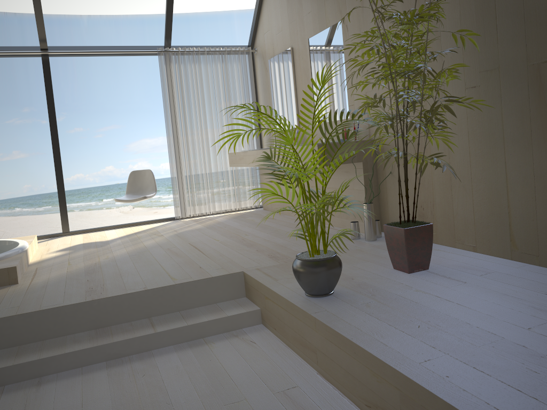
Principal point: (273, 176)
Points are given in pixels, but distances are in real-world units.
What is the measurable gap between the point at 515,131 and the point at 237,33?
1429cm

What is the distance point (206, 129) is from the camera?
589 cm

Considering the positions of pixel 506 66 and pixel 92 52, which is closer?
pixel 506 66

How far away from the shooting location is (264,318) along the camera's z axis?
278 centimetres

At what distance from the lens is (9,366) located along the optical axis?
7.64 feet

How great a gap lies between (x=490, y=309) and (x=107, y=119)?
1482 cm

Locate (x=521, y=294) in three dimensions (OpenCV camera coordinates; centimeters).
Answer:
(114, 54, 218)

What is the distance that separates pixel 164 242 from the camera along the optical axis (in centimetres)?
442

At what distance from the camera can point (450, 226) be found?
3192mm

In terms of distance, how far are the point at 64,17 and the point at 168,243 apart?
13000mm

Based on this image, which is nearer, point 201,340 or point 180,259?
point 201,340

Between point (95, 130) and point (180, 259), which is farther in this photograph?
point (95, 130)

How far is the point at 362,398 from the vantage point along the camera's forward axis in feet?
5.93

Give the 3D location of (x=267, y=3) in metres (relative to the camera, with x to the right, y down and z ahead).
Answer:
(-0.07, -2.06, 5.62)

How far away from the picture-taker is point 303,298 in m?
2.41

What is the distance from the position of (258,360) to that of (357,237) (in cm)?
162

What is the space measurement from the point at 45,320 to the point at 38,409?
65cm

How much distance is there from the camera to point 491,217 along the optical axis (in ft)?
9.37

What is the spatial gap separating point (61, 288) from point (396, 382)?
233 centimetres

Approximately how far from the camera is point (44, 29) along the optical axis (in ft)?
16.8

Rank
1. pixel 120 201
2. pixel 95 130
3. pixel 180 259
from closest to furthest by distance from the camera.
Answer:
pixel 180 259
pixel 120 201
pixel 95 130

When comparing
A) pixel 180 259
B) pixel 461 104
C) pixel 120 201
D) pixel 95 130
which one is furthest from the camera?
pixel 95 130

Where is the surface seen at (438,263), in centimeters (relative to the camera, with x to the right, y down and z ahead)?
(99, 52, 283)
